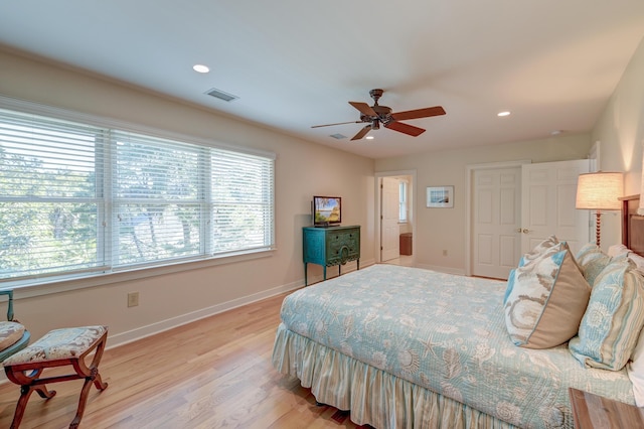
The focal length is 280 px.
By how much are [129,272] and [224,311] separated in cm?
118

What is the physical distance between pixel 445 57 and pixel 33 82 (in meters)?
3.16

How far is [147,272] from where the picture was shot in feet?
9.14

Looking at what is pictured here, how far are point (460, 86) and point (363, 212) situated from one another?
11.9 ft

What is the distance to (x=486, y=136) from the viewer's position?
4355 millimetres

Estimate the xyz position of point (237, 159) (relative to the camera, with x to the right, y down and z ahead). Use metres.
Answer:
(-1.08, -0.70, 3.62)

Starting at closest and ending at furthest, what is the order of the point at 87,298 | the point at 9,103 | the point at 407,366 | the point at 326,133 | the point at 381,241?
1. the point at 407,366
2. the point at 9,103
3. the point at 87,298
4. the point at 326,133
5. the point at 381,241

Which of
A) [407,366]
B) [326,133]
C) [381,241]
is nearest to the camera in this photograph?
[407,366]

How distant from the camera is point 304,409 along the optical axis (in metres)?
1.80

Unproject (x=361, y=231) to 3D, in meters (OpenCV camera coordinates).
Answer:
(0.83, 0.35, 5.88)

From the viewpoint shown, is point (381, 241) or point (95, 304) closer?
point (95, 304)

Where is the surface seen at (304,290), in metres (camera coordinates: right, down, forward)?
(-0.13, 0.56, 2.07)

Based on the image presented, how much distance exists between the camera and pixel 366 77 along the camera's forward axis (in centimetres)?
242

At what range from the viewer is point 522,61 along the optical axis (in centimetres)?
218

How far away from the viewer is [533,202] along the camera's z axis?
14.5ft

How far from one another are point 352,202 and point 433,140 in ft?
6.16

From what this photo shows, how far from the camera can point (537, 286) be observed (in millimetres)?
1355

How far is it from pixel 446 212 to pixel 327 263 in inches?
106

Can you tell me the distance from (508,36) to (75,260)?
370 cm

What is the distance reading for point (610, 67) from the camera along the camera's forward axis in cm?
226

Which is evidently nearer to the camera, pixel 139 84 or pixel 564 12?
pixel 564 12

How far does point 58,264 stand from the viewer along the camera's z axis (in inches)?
90.4

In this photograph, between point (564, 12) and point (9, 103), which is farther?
point (9, 103)
